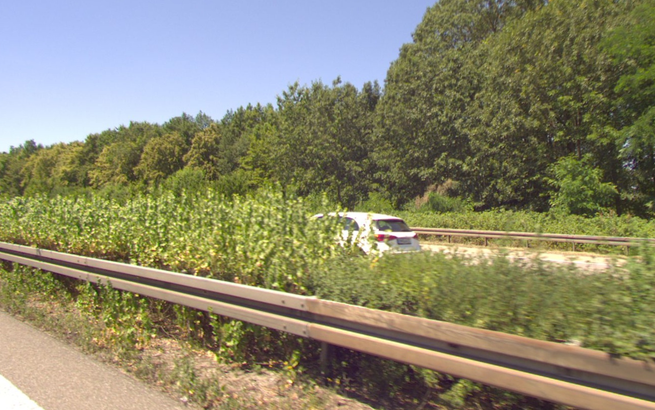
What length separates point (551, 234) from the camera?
3312 millimetres

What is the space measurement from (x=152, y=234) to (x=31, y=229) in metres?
2.63

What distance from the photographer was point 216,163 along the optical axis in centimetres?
7014

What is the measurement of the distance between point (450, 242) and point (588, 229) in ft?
69.3

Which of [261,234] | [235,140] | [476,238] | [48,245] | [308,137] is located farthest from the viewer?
[235,140]

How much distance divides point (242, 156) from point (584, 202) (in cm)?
4630

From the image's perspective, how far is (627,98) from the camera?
2501cm

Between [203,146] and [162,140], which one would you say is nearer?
[203,146]

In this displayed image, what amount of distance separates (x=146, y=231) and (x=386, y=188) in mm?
36154

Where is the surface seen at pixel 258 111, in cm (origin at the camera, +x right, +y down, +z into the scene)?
(-933, -1235, 6833)

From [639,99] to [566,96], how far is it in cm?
430

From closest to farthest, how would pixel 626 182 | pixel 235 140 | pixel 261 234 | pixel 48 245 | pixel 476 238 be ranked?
pixel 261 234
pixel 48 245
pixel 476 238
pixel 626 182
pixel 235 140

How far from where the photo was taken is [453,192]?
34830 millimetres

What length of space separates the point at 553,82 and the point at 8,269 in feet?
94.2

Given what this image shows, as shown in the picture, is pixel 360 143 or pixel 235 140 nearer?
pixel 360 143

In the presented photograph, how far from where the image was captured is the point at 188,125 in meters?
78.1

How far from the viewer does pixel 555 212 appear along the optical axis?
26635 mm

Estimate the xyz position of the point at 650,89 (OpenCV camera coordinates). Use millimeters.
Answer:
(16003, -5567, 23883)

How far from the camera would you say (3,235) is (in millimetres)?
9181

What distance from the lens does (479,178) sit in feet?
121

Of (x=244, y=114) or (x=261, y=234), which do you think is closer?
(x=261, y=234)

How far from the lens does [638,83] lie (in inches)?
955

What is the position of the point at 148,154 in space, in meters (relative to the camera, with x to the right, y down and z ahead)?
(-26.78, -7.37, 76.29)
